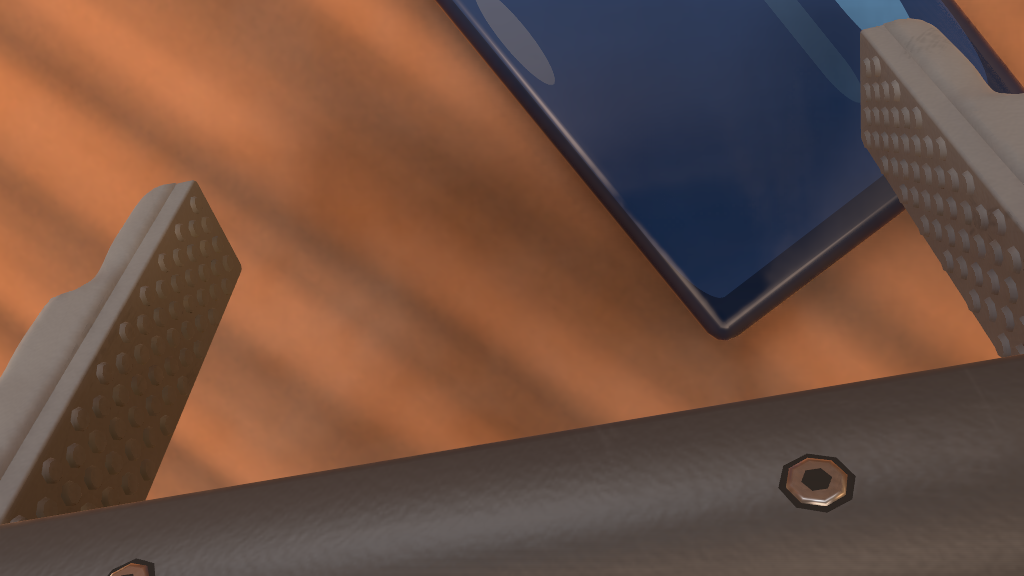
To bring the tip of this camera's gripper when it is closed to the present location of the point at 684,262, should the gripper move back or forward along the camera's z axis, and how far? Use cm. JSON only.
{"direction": "forward", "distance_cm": 2.3}

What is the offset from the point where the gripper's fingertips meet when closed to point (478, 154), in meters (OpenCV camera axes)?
(-0.009, -0.006, 0.034)

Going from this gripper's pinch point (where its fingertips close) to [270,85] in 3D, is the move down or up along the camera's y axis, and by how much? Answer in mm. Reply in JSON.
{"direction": "up", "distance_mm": 21}

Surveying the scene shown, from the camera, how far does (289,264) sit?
0.636 ft

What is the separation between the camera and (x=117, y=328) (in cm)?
12.3

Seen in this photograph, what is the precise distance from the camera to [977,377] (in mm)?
62

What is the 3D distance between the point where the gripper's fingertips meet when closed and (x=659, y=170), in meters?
0.03

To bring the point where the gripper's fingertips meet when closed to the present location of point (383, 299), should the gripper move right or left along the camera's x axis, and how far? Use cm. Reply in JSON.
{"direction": "left", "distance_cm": 3.0}

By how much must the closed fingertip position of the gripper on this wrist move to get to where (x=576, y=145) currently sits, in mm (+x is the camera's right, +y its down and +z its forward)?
(11, -6, 23)

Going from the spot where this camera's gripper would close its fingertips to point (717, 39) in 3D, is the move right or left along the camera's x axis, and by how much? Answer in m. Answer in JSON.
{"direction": "right", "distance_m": 0.037}

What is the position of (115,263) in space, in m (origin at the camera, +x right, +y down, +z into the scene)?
(-0.060, -0.004, 0.135)

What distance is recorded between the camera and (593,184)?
0.576 ft

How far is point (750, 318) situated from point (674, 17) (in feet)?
0.20

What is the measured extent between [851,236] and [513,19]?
7.7 cm

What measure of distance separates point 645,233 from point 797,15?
0.161 feet

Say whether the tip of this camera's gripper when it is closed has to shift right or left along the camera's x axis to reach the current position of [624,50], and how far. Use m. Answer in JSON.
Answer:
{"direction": "right", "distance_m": 0.020}

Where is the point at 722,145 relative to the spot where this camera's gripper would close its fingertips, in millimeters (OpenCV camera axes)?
(38, -5, 19)

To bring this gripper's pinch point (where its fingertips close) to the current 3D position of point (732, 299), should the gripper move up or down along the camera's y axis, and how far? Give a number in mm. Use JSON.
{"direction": "down", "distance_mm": 24}

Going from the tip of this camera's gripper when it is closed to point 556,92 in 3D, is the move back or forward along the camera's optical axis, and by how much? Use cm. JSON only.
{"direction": "forward", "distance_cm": 2.1}

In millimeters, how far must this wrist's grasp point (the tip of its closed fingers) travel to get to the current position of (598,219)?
37
